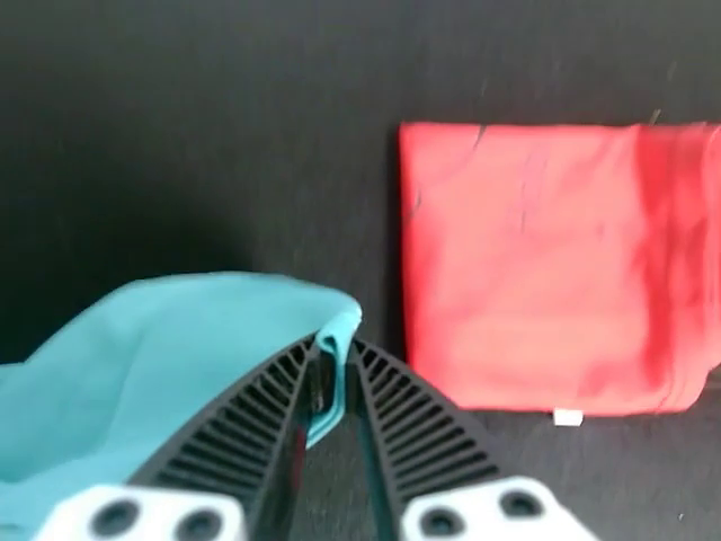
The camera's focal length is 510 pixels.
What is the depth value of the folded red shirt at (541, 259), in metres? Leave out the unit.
0.266
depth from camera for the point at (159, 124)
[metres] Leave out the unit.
0.291
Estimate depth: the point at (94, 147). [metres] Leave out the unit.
0.287
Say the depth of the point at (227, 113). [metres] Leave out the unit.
0.294
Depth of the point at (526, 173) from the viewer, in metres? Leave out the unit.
0.281
